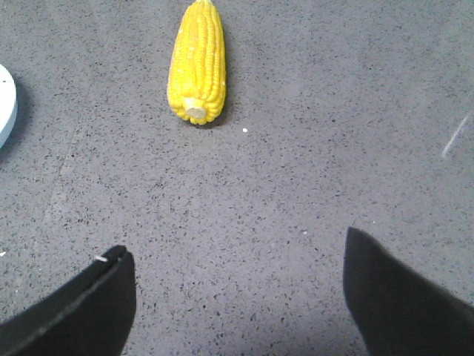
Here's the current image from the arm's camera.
Q: what in-plane offset gets the end effector aligned with the corn in the wrist cam view
A: To face the corn head-on, the hand should translate 37 mm left and 34 mm up.
Q: Measured only along the gripper's pointing direction, how far away from the fingertips is the corn?
A: Looking down the gripper's axis, the fingertips are behind the corn by 217 mm.
